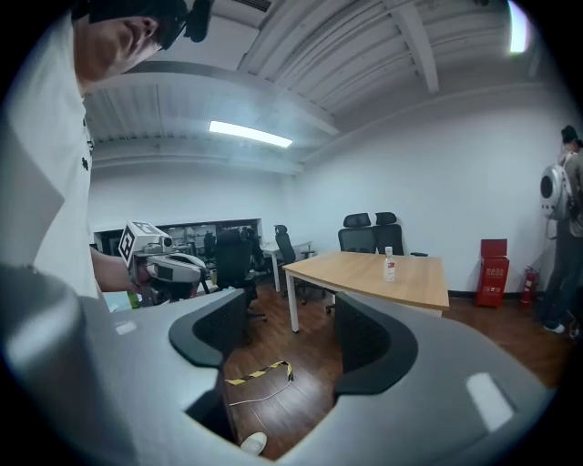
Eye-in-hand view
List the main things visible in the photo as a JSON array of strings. ["table", "bottle", "office chairs", "red box", "fire extinguisher", "people", "handheld device with a patterned cube", "ceiling lights", "black and yellow striped tape", "gripper jaws"]
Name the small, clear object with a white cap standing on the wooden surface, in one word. Bottle
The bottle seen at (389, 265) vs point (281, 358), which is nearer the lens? the bottle seen at (389, 265)
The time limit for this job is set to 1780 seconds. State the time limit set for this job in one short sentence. The time limit is 1780 seconds.
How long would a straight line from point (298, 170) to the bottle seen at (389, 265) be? 2.3 metres
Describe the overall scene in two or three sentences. This is a fisheye view of an indoor office-like room with white walls, a corrugated white ceiling and a dark wood floor. A light wooden table with black office chairs around it stands in the middle, and a red box stands by the wall on the right. One person in a white top is close on the left holding a gripper-like device, and another person stands at the far right.
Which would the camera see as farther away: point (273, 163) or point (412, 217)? point (273, 163)
